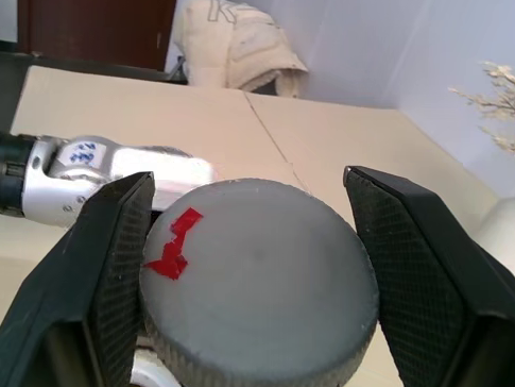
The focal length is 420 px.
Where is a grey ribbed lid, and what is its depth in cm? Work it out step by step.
Location: (269, 313)
Edges: (141, 290), (377, 290)
Size in pixels = 377 − 141 = 236 px
Real size ≈ 4.6 cm
Depth = focal length × real size ÷ size in pixels = 420 × 4.6 ÷ 236 = 8.2 cm
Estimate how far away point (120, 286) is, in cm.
7.2
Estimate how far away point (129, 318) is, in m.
0.076
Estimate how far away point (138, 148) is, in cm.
27.6
